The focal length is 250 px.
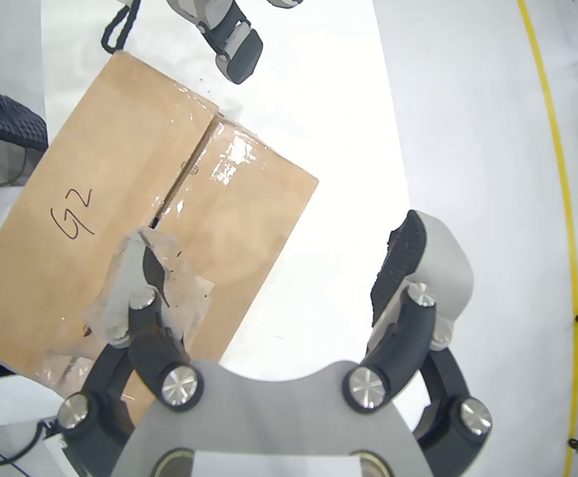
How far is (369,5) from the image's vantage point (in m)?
0.433

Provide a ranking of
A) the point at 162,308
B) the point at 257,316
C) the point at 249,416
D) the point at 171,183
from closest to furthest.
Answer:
1. the point at 249,416
2. the point at 162,308
3. the point at 171,183
4. the point at 257,316

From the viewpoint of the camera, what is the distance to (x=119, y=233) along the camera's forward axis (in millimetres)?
219

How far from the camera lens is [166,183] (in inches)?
8.85

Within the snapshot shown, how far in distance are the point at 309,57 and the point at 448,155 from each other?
48.55 inches

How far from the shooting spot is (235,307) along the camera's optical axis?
0.243 metres

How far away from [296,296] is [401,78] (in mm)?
1369

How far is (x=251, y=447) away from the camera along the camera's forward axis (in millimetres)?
50

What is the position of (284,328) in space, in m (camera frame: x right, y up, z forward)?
(-0.011, -0.151, 0.424)

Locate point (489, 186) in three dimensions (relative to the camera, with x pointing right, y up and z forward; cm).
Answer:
(116.7, 29.7, 138.0)

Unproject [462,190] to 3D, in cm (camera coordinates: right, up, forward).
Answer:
(95.6, 26.1, 132.7)

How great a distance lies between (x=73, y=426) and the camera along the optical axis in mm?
57

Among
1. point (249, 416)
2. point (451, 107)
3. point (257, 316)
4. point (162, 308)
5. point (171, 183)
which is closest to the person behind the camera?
point (249, 416)

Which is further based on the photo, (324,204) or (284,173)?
(324,204)

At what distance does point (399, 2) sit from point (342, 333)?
175.0 cm

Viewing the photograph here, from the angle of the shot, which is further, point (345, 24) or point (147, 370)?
point (345, 24)

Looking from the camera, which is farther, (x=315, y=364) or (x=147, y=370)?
(x=315, y=364)

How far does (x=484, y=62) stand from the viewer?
1370 mm

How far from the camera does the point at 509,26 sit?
142.7 cm

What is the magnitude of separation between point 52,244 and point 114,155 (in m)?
0.096

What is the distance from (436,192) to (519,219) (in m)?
0.671

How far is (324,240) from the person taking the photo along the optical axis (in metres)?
0.431

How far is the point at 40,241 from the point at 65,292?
0.165 feet
